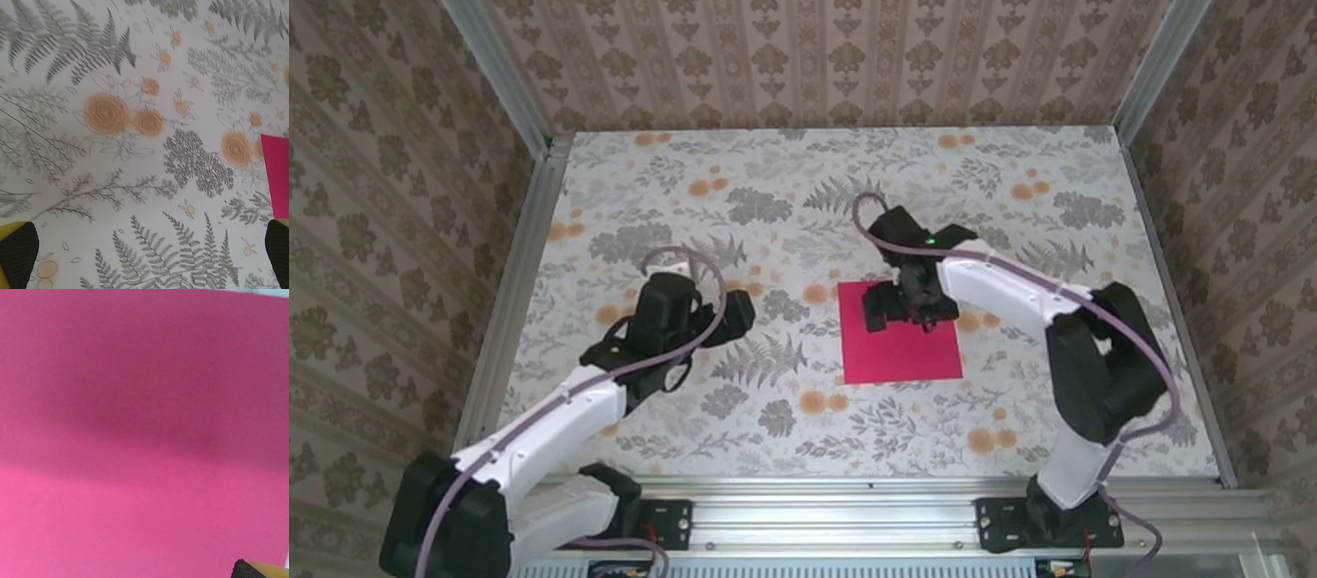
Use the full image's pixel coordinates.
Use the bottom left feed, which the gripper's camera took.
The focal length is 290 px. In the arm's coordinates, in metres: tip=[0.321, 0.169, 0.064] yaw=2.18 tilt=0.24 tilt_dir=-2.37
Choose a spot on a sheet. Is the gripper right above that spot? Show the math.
Sheet: at (112, 474)
Going straight down, the gripper lands at: (112, 516)
Gap right in the image ~ 0.000 m
Gap up in the image ~ 0.021 m
Image right, in the arm's axes = (cos(yaw), sin(yaw)) = (cos(2.18), sin(2.18)) = (-0.572, 0.820)
Image up, in the arm's axes = (-sin(yaw), cos(yaw)) = (-0.820, -0.572)
Move = gap right * image right + gap up * image up = 0.000 * (-0.572, 0.820) + 0.021 * (-0.820, -0.572) = (-0.017, -0.012) m
New position = tip + move = (0.321, 0.169) + (-0.017, -0.012) = (0.304, 0.157) m
Length of the move = sqrt((-0.017)**2 + (-0.012)**2) = 0.021 m
Lined up (within 0.02 m)? 0.021 >= 0.02, so no
